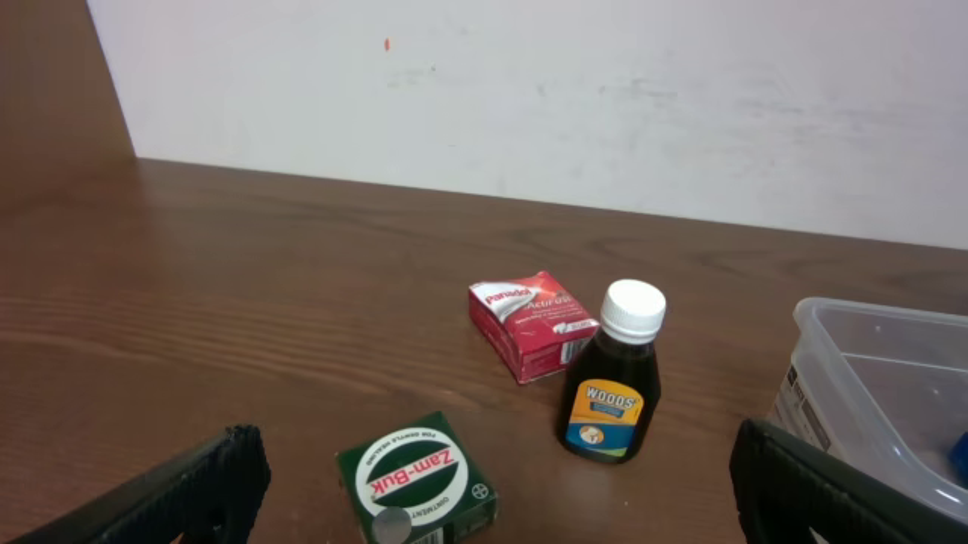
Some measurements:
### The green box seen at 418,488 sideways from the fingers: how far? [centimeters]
About 3.4 cm to the left, I think.

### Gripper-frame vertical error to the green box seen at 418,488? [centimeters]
The up/down offset of the green box seen at 418,488 from the tool axis, in the gripper's frame, is 12.8 cm down.

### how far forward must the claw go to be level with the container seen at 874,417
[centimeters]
Close to 8.2 cm.

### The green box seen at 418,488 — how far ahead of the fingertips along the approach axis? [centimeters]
That'd be 9.8 cm.

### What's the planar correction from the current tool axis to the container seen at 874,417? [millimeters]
Aligning the claw with the container seen at 874,417 in the gripper's frame takes 159 mm to the right and 68 mm down.

